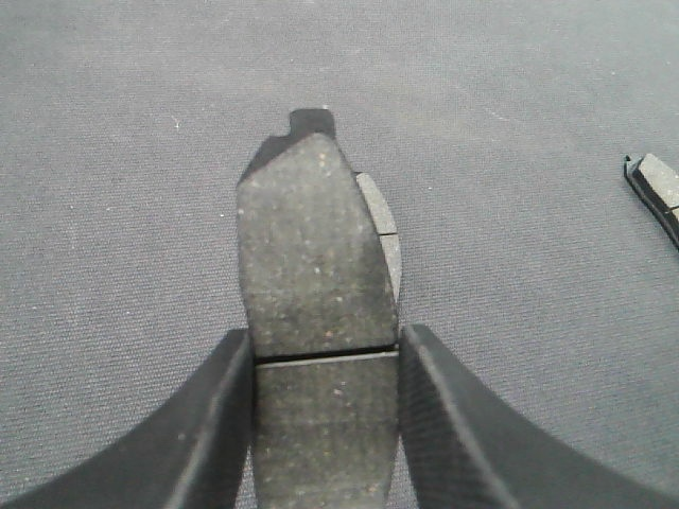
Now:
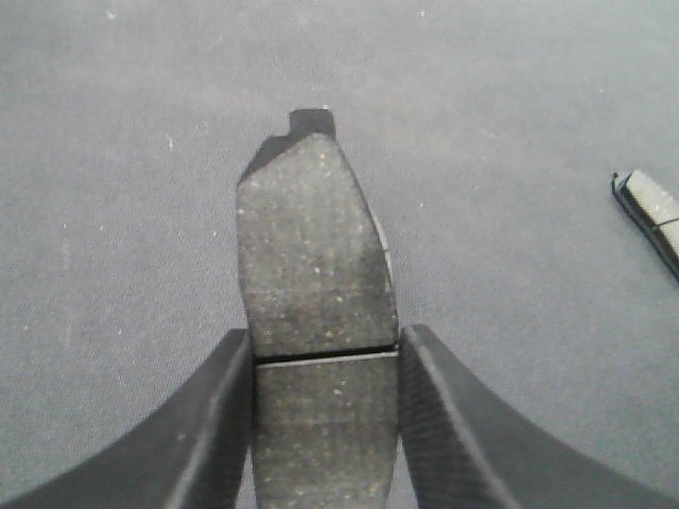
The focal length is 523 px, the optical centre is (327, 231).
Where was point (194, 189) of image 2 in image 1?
[201, 170]
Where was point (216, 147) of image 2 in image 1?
[223, 129]
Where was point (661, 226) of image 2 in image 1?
[673, 210]
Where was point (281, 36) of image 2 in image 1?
[288, 16]
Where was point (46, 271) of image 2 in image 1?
[53, 252]
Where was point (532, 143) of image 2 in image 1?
[542, 126]
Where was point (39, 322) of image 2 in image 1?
[47, 302]
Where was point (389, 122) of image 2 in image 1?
[398, 104]
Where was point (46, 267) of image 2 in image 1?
[53, 248]
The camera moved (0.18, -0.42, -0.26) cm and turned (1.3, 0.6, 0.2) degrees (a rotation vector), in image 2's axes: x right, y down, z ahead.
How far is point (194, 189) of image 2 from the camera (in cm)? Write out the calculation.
Match in image 1: (201, 170)
Lens distortion: small
Corrected for the turn = (201, 170) rotated by (-1.3, -0.6, -0.2) degrees = (195, 182)
Parallax in y = 182 - 189 = -7 px, too small to triangulate
Estimated depth ≈ 35.7 cm
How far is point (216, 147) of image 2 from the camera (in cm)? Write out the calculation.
Match in image 1: (223, 129)
Lens distortion: small
Corrected for the turn = (223, 129) rotated by (-1.3, -0.6, -0.2) degrees = (217, 141)
Parallax in y = 141 - 147 = -6 px, too small to triangulate
Estimated depth ≈ 38.0 cm
